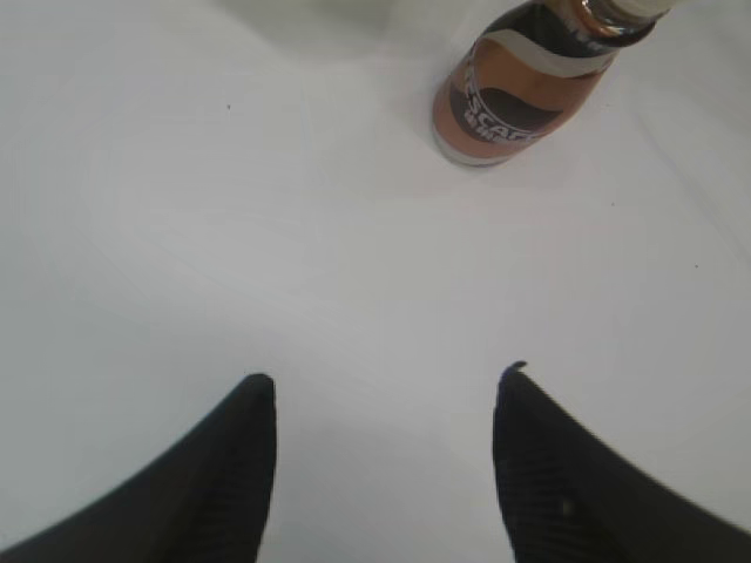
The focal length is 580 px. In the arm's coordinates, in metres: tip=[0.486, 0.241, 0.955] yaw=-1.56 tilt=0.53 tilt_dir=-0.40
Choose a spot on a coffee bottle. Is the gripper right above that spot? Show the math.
Coffee bottle: pixel (530, 70)
Where the gripper would land: (297, 361)
Error right in the picture ≈ 0.083 m
Error up in the picture ≈ 0.124 m
Picture right, in the arm's axes = (cos(yaw), sin(yaw)) = (cos(-1.56), sin(-1.56)) = (0.011, -1.000)
Picture up, in the arm's axes = (-sin(yaw), cos(yaw)) = (1.000, 0.011)
Move = error right * picture right + error up * picture up = 0.083 * (0.011, -1.000) + 0.124 * (1.000, 0.011) = (0.125, -0.082) m
Goal = tip + move = (0.486, 0.241) + (0.125, -0.082) = (0.611, 0.159) m
Distance to move = sqrt(0.125^2 + (-0.082)^2) = 0.149 m
Lined up (within 0.02 m)? 0.149 >= 0.02, so no
